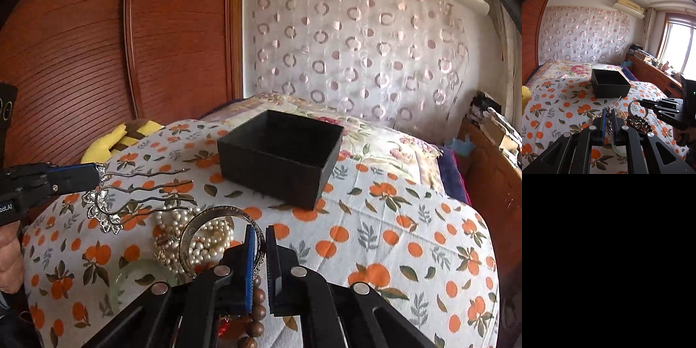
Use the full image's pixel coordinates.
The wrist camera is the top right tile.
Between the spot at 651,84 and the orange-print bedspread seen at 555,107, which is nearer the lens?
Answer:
The orange-print bedspread seen at 555,107, I think.
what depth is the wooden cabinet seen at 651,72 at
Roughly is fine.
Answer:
Maybe 149 cm.
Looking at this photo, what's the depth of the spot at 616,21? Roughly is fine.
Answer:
Estimated at 162 cm.
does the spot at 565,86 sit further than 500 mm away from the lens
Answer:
No.
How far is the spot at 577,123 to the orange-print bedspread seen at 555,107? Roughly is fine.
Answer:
I'd say 9 cm.
